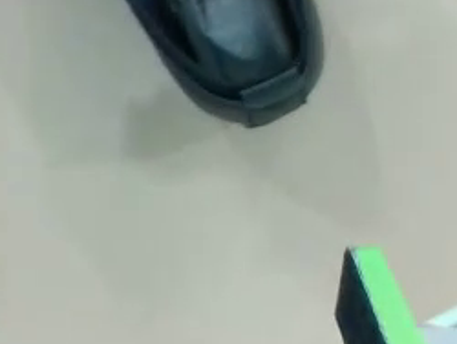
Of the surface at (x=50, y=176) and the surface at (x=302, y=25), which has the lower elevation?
surface at (x=50, y=176)

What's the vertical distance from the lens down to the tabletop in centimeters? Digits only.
35.2

